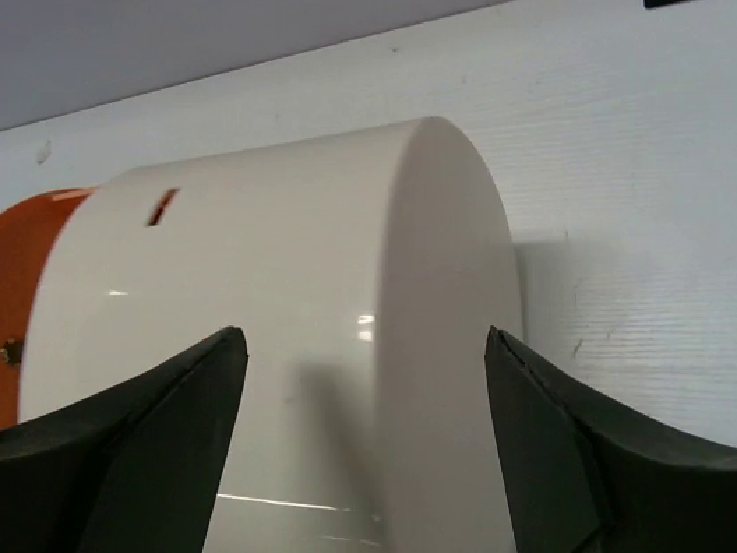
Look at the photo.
Query: How far away does the point at (63, 9) sit from the point where this was shot? Give it in centimeters. Write numbers in words.
Result: Fifty-two centimetres.
Query: Range to the point at (454, 190)? Give it in centimeters. Write numbers in words.
Result: Twenty-three centimetres.
Query: Could you tell me how far apart the point at (49, 507) and the point at (454, 190) really are? Give it in centimeters. Write numbers in words.
Result: Twenty centimetres.
Query: Need the farther of the point at (49, 507) and the point at (683, 129) from the camera.
Result: The point at (683, 129).
Query: What's the straight distance from the point at (133, 112) over to the point at (683, 129)? Give it in centimeters. Write numbers in words.
Result: Fifty-eight centimetres.
Query: From this vantage point, how far off is the point at (362, 3)? Give it in centimeters. Write numbers in words.
Result: Forty-seven centimetres.
Query: What's nearer the camera in this picture, the point at (268, 355) or the point at (133, 112)?
Result: The point at (268, 355).
Query: Find the real distance, not the image one, between the point at (268, 355) and the point at (362, 3). Give it in centimeters. Write numbers in words.
Result: Forty centimetres.
